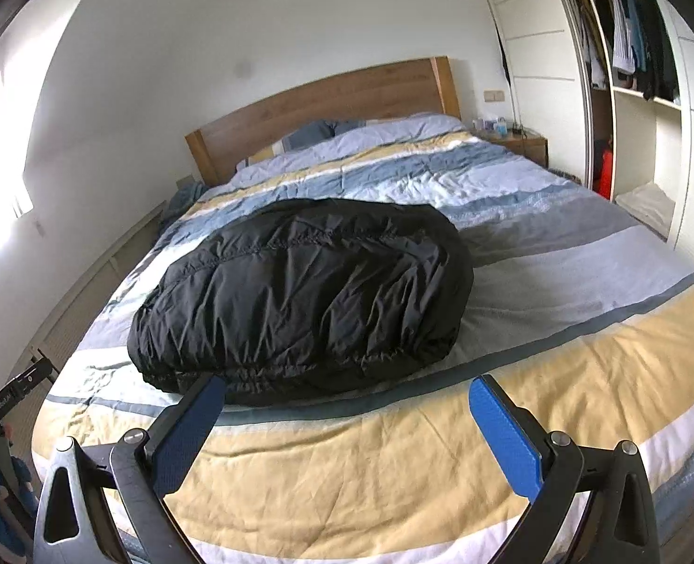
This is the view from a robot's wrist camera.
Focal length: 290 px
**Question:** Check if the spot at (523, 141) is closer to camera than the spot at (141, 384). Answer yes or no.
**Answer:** No

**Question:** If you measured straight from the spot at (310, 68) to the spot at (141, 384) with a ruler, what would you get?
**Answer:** 1.88 m

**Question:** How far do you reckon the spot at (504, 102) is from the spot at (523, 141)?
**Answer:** 0.48 m

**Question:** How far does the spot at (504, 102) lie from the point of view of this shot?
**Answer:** 1.58 m

